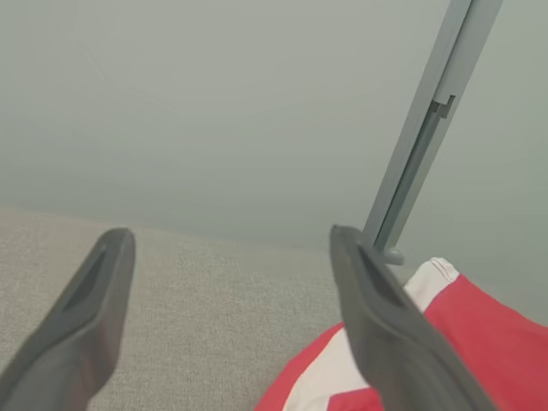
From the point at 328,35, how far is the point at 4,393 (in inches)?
25.82

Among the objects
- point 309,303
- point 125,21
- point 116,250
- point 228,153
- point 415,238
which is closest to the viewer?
point 116,250

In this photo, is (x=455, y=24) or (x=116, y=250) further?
(x=455, y=24)

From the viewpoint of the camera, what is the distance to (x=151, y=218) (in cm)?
71.4

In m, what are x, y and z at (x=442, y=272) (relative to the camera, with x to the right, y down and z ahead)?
(0.150, 0.061, 0.452)

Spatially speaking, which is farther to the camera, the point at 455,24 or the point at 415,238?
the point at 415,238

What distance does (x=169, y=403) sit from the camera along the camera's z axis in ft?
0.855

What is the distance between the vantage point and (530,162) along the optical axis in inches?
31.73

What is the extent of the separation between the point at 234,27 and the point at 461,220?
1.593 ft

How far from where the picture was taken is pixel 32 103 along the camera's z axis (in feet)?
2.027

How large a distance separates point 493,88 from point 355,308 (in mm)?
748

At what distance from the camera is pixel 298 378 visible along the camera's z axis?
0.261 m

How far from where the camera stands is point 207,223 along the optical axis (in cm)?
73.7

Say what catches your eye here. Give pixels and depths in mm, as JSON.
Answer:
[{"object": "garment", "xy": [530, 385], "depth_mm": 308}]

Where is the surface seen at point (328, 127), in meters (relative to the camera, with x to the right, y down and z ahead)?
(0.077, -0.112, 0.714)

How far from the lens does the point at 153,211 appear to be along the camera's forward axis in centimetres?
71.3

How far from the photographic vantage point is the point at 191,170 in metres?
0.699

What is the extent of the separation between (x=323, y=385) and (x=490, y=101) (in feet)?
2.070
